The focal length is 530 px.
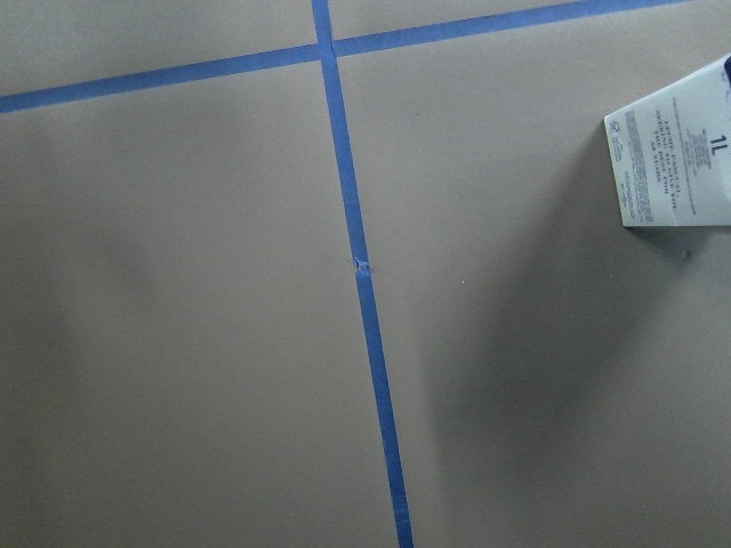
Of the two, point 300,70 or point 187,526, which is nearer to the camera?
point 300,70

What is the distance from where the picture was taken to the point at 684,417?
342mm

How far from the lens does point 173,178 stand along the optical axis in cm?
32.7

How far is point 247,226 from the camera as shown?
1.082ft

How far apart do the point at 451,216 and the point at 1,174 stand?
0.916 ft

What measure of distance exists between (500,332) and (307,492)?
16.2 centimetres

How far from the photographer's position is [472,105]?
12.75 inches

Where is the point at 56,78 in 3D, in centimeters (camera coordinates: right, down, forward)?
(-18.8, -12.1, 32.1)

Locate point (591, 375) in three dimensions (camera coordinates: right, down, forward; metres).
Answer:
(0.144, 0.063, 0.339)

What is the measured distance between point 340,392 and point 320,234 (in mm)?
101

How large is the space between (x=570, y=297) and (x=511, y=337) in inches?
1.76

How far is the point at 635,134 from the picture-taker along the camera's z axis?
0.965 feet

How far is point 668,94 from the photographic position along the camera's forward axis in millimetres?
257

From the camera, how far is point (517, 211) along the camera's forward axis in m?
0.330

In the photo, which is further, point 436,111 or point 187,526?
point 187,526

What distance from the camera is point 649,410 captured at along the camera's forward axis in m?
0.341

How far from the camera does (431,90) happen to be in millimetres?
323

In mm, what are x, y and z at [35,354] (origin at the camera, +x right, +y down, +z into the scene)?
(-209, 49, 336)

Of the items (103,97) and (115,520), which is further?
(115,520)

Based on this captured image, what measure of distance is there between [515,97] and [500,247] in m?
0.091

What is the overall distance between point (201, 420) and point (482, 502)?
0.190 m
